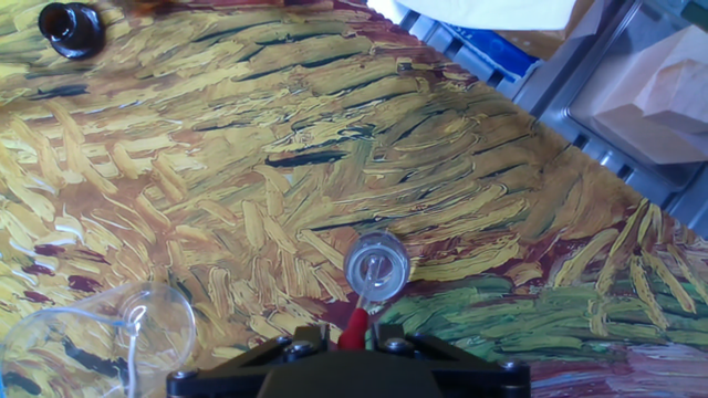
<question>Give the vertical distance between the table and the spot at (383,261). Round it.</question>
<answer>6 cm</answer>
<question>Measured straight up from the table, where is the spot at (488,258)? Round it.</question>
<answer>0 cm</answer>
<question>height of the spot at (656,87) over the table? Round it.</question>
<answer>8 cm</answer>
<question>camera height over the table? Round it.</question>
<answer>39 cm</answer>
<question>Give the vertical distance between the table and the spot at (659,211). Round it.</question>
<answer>0 cm</answer>
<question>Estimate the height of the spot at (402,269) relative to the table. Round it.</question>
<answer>7 cm</answer>
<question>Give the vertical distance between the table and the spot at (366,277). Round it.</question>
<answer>6 cm</answer>
